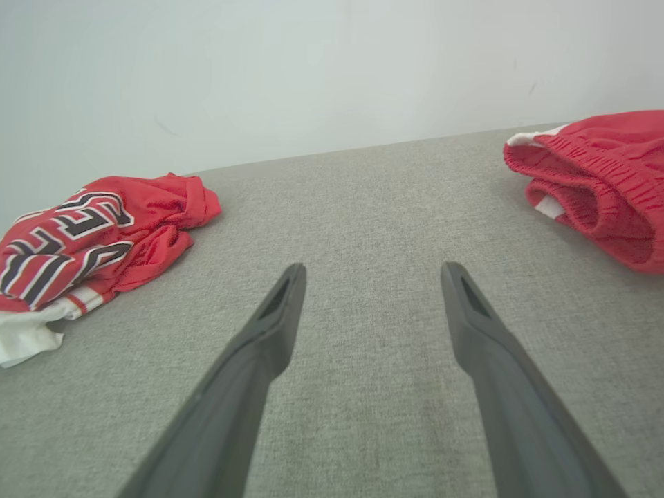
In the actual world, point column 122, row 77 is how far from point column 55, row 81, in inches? Estimated: 4.1 in.
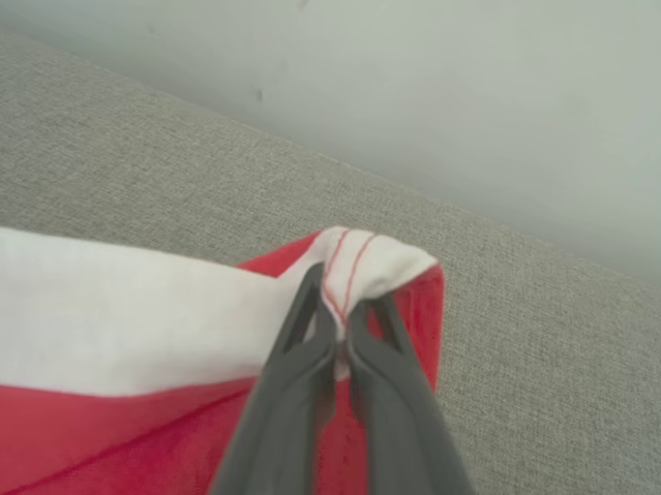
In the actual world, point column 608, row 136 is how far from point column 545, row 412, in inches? Estimated: 8.2 in.
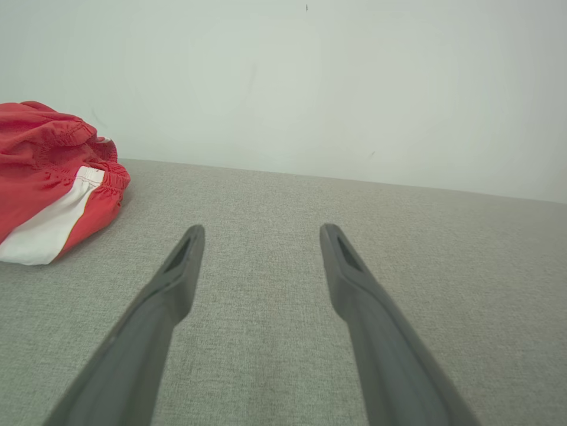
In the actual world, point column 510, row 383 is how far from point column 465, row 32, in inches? Estimated: 23.2 in.
